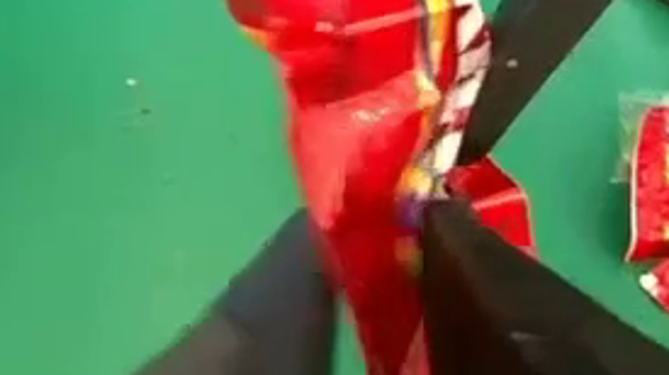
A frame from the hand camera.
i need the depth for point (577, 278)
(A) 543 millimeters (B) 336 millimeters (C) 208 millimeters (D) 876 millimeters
B
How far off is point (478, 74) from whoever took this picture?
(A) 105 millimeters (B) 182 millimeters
A
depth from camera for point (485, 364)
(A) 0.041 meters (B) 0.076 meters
B
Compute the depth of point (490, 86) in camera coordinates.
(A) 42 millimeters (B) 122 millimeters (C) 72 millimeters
B
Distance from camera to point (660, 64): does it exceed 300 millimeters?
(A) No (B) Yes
B
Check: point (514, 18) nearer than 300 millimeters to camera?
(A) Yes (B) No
A
